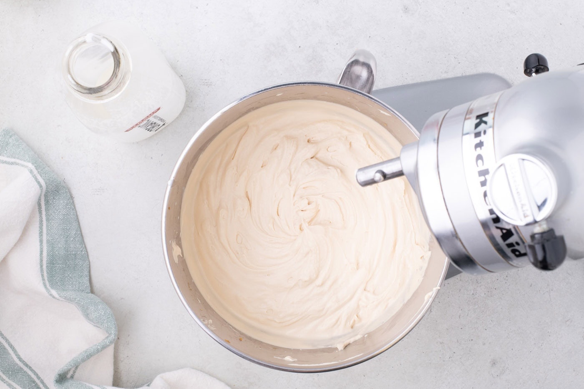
1. please estimate depth for the mixer attachment shaft
~0.396 m
2. How much farther from the viewer is the glass bottle at <121, 82> than the kitchenaid stand mixer at <502, 173>?
~0.170 m
3. The cookie butter mixture at <301, 226> — depth?
~0.550 m
4. Kindly provide the distance between the kitchenaid stand mixer at <502, 173> and the bowl rim at <202, 324>.
~0.262 m
